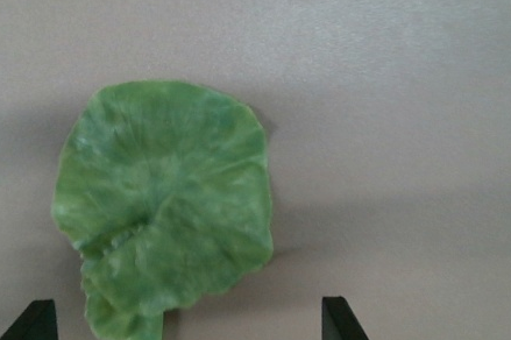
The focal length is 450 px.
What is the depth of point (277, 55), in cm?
20.7
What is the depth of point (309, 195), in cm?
21.6
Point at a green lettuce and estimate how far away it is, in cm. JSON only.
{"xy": [162, 203], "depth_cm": 22.0}
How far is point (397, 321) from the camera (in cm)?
22.3
